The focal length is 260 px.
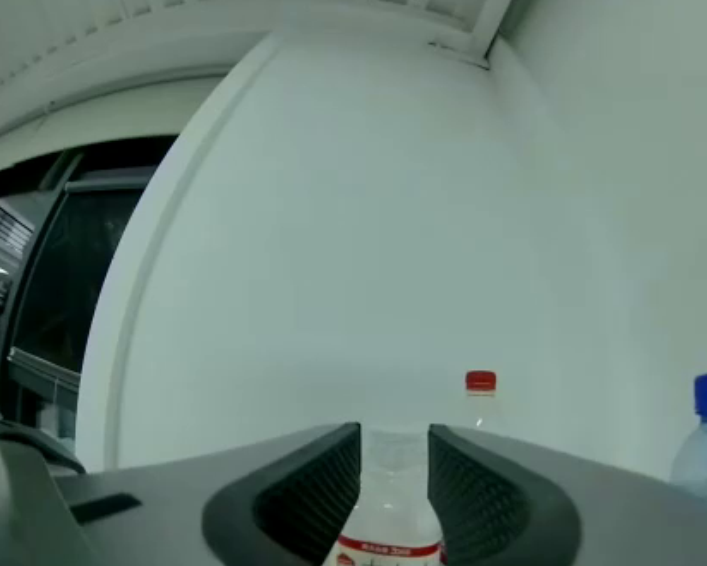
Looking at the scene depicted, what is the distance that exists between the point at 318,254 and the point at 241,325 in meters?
0.199

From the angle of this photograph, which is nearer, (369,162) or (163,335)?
(163,335)

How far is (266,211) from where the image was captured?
21.99 inches

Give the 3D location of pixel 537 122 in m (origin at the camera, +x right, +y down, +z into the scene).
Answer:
(0.557, -0.522, 0.627)

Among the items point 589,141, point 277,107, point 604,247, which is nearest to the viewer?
point 604,247

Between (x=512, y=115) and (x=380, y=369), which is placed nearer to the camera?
(x=380, y=369)

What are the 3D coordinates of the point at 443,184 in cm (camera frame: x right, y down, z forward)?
(22.4, -25.7, 61.9)

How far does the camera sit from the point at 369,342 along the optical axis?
0.463 meters

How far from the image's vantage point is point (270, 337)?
0.457 m

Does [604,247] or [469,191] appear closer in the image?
[604,247]

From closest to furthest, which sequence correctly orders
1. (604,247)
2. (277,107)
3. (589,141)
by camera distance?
1. (604,247)
2. (589,141)
3. (277,107)

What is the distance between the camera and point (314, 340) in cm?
45.9

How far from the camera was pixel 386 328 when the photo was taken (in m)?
0.474

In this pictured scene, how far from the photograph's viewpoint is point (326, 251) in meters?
0.529

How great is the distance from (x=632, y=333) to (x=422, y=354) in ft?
1.359

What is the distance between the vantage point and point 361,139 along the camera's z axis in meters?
0.663

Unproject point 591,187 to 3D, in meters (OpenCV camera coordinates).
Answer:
(0.548, -0.241, 0.447)

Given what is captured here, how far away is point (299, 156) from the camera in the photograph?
62.7cm

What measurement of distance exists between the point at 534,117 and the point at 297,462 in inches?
40.17

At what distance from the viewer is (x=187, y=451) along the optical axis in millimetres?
371

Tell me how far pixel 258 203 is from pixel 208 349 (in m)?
0.323

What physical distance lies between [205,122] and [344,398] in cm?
79.8

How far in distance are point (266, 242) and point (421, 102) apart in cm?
69.7
